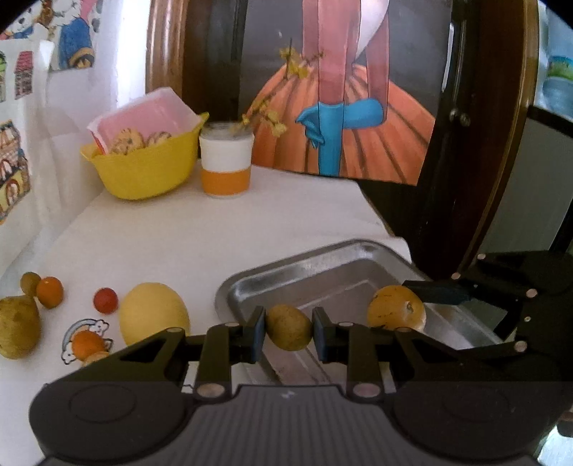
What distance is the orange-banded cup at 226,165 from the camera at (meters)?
The orange-banded cup at 226,165 lies at roughly 0.367 meters from the camera.
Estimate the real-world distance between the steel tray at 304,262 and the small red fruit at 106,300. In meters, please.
The straight-line distance between the steel tray at 304,262 and the small red fruit at 106,300 is 0.199 meters.
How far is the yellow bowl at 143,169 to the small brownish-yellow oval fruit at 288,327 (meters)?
The 3D distance between the yellow bowl at 143,169 and the small brownish-yellow oval fruit at 288,327 comes to 0.313 meters.
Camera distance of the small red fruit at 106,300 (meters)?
The camera sees the small red fruit at 106,300 at a depth of 0.194 meters.
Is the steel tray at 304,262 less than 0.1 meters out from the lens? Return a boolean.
False
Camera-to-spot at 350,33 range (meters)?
The depth of the spot at 350,33 is 0.526 meters.
